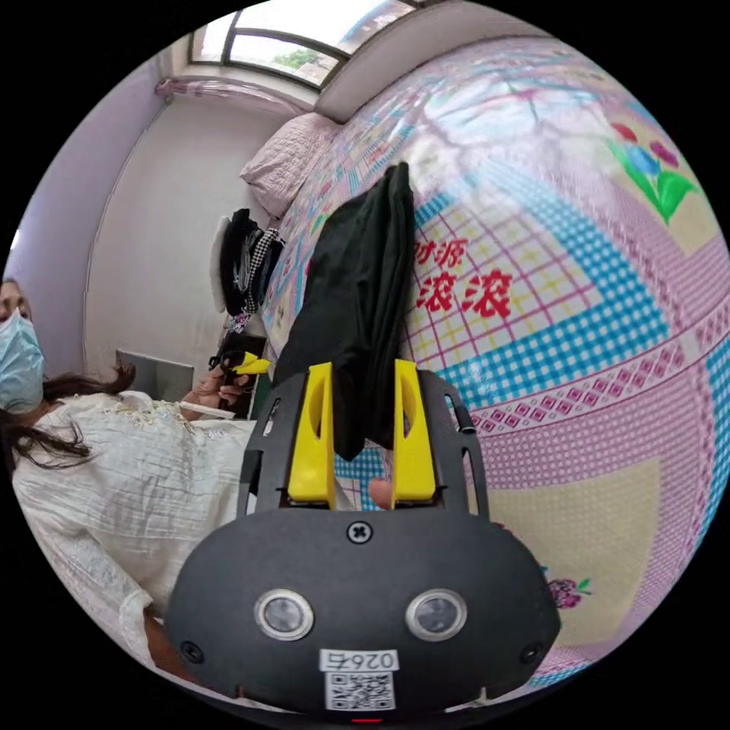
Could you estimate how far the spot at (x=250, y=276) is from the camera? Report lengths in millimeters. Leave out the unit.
1061
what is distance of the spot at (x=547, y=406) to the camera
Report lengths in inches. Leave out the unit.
4.2
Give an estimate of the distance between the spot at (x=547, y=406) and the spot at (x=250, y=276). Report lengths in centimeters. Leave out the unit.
134.9
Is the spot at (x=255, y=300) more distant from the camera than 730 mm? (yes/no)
yes
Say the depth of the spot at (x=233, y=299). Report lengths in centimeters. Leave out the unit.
108.5
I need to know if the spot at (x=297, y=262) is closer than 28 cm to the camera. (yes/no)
no
